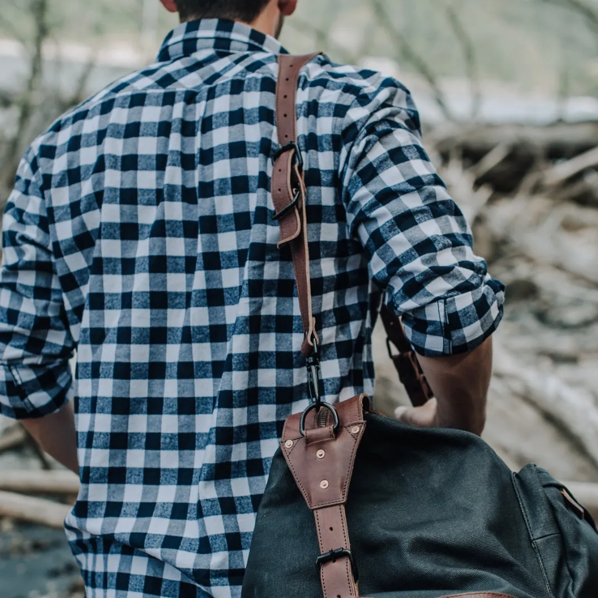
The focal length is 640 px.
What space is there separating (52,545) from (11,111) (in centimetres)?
517

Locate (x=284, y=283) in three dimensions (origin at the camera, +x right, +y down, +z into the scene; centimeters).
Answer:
(-2, -2, 104)

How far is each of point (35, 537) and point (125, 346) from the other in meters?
2.58

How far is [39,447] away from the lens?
12.0 feet

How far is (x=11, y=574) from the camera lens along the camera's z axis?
2.90 m

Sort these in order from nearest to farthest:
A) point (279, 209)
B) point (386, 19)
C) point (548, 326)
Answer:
point (279, 209), point (548, 326), point (386, 19)

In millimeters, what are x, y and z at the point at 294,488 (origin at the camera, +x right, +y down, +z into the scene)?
(-6, 277, 941)

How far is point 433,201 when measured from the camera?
100cm

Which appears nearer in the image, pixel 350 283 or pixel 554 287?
pixel 350 283

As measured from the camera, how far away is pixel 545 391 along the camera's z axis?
9.45ft

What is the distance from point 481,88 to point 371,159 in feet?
34.4

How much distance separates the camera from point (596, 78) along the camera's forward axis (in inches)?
366

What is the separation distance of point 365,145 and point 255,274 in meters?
0.27

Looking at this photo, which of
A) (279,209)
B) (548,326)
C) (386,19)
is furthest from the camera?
(386,19)

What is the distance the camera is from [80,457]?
1.14 metres

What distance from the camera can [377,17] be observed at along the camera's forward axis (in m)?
8.28

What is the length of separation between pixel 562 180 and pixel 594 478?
15.4 ft

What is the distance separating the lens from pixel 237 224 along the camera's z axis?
1.05 meters

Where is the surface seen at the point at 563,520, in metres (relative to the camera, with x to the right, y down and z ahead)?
(0.38, 0.32, 0.92)

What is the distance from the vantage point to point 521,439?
2805 mm

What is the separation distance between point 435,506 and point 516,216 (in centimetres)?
541

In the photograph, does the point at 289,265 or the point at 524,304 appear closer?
the point at 289,265

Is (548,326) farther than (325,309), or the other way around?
(548,326)
